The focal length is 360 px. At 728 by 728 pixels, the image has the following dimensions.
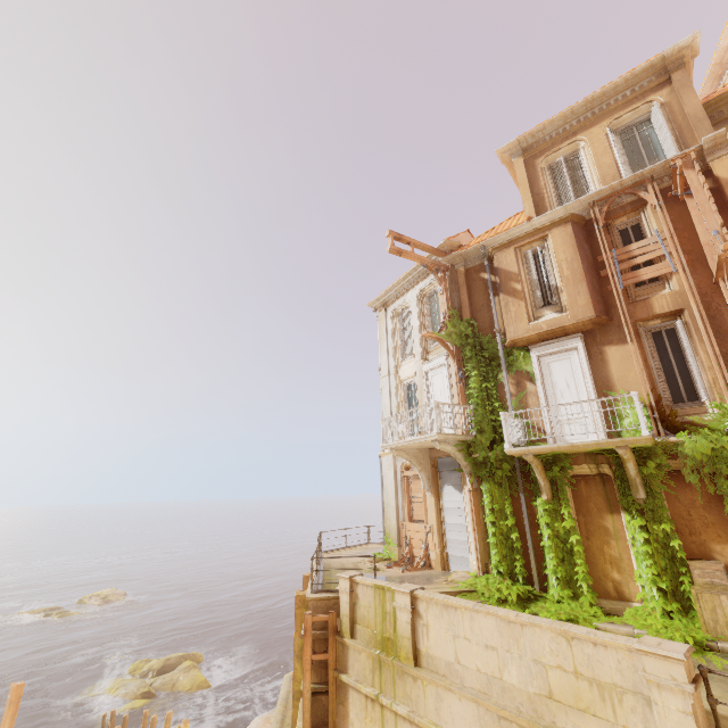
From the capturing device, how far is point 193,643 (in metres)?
31.2

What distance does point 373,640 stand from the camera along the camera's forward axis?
376 inches

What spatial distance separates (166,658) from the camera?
2478 centimetres

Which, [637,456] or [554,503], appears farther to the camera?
[554,503]

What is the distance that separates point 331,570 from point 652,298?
48.6 ft

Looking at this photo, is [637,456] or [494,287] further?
[494,287]

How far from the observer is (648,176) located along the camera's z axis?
11.7 metres

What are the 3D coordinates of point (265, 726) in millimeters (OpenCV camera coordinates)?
(-4015, 14782, 14852)

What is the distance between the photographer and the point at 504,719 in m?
6.69

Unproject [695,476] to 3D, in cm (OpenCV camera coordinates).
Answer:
(840, 284, 922)

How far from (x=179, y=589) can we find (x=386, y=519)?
47.7 meters

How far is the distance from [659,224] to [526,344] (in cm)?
531

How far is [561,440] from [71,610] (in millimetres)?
52178

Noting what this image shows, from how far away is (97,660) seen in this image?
28.5 m

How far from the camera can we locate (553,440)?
38.5 ft

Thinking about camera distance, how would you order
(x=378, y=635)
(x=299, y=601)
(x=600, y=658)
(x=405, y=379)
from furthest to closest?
(x=405, y=379) > (x=299, y=601) > (x=378, y=635) > (x=600, y=658)

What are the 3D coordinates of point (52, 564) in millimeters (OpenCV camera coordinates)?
(-61324, 39575, 71750)

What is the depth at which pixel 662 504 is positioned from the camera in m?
9.65

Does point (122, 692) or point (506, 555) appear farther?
point (122, 692)

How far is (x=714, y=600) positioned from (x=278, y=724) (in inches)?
607

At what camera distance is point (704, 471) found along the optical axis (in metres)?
9.11

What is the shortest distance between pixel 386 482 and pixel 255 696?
17724 millimetres

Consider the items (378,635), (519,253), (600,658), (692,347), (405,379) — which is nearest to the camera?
(600,658)
